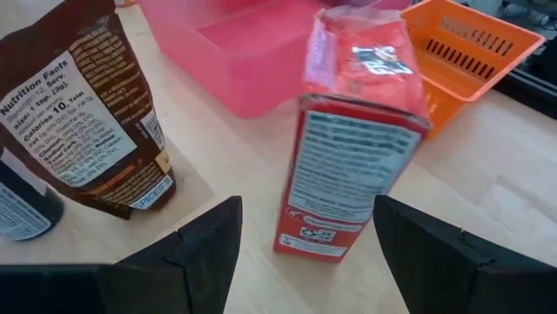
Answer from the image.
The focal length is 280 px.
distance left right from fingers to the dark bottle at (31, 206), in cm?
For the dark bottle at (31, 206): 15.5 centimeters left.
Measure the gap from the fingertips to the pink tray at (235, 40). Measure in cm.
It measures 28.8 centimeters.
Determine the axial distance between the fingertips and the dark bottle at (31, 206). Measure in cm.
4.6 centimeters along the approach axis.
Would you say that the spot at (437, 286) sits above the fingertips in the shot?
No.
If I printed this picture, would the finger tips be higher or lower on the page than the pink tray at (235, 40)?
The finger tips are lower in the picture.
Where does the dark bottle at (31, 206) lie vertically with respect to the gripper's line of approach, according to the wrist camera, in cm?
Just 2.7 centimeters down.
